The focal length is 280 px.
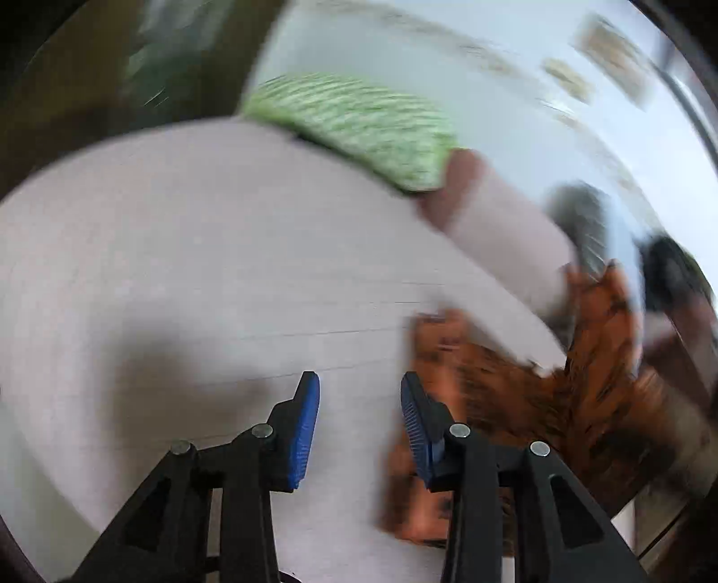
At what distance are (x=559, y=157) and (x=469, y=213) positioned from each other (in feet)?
1.607

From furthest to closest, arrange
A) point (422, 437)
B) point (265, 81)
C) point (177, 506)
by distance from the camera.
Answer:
point (265, 81) → point (422, 437) → point (177, 506)

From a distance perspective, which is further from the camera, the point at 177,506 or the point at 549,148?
the point at 549,148

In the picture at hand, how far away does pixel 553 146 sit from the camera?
61.9 centimetres

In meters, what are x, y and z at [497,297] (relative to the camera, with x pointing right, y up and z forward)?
(0.295, 0.018, 0.527)

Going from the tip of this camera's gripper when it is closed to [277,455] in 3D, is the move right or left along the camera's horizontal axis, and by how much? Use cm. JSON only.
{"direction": "left", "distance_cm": 2.4}

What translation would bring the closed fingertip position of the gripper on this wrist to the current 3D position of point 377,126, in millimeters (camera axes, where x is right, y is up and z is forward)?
(46, 440, 398)

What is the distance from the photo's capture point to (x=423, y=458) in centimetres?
7.8

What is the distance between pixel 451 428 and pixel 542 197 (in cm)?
97.6

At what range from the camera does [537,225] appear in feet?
1.919

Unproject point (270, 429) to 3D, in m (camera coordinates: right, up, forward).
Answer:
(-0.028, -0.040, 0.080)

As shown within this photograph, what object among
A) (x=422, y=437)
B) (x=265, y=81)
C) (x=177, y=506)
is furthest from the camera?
(x=265, y=81)

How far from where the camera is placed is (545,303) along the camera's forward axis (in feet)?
1.994

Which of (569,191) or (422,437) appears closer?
(422,437)

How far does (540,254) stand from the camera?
1.914 feet

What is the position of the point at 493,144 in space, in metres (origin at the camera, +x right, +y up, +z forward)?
(0.443, 0.522, 0.703)

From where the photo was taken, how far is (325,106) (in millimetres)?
511

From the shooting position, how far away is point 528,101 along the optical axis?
57.1 cm

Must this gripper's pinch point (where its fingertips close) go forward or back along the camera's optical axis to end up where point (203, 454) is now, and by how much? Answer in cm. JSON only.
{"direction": "back", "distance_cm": 6.2}

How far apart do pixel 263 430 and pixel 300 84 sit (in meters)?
0.731

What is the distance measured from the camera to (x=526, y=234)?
58.3 cm

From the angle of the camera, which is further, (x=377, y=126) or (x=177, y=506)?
(x=377, y=126)

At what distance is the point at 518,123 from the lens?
63.1cm

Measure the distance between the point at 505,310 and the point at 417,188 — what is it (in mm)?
340

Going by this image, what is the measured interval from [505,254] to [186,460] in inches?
27.54

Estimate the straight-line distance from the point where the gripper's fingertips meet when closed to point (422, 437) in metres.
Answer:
0.053

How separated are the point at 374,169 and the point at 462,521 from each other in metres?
0.639
